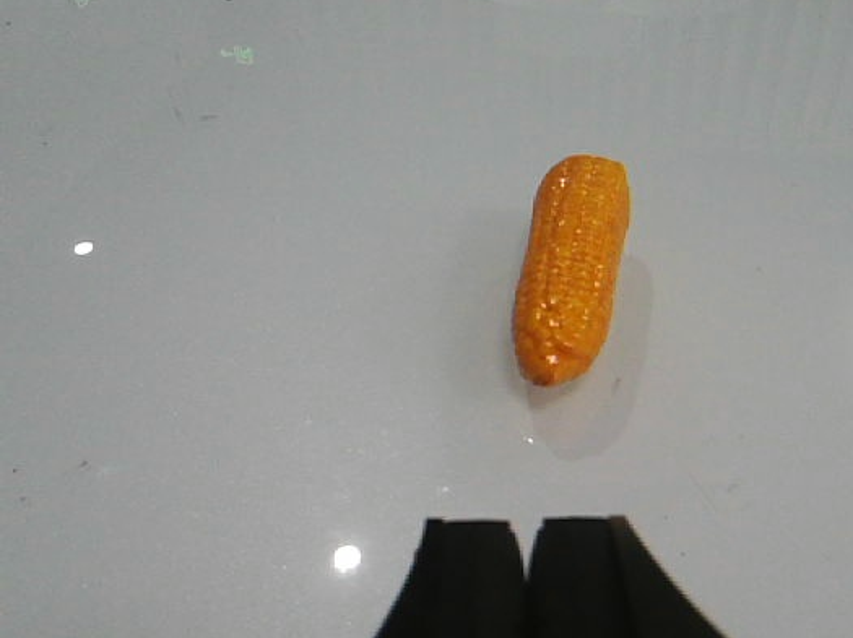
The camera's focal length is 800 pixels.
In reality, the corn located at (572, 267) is 1.5 in wide.
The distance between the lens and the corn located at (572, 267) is 12.3 in.
